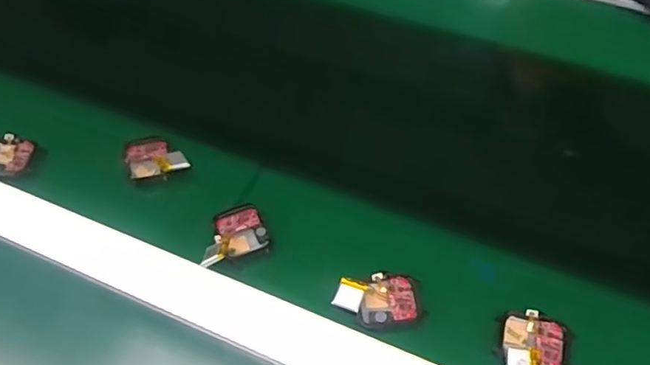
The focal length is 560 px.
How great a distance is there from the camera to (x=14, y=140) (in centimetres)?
45.8

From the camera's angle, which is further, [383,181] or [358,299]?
[383,181]

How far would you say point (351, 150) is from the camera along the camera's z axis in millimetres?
1057

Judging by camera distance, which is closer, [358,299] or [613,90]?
[358,299]

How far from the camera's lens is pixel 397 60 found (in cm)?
103.0

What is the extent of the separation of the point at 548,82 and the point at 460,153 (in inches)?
7.87

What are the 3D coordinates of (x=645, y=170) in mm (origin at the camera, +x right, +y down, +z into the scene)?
(561, -18, 993)

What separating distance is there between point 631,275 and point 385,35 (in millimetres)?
610

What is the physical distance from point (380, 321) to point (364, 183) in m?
0.73

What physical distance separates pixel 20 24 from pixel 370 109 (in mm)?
607

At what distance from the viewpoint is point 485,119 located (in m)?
1.09

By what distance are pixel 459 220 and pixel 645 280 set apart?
1.101 feet

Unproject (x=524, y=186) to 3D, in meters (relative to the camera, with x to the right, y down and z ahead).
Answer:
(0.381, 0.010, 1.077)

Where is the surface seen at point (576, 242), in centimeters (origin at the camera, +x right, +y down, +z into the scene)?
(46.9, 11.4, 104.0)

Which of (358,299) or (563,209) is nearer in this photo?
(358,299)

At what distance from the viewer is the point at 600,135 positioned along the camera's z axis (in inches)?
40.39

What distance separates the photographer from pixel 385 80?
1.04m

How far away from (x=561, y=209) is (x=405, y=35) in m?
0.43

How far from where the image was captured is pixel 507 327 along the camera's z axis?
36.0 cm

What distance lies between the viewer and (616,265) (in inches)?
39.59

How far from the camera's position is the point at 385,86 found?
1042mm
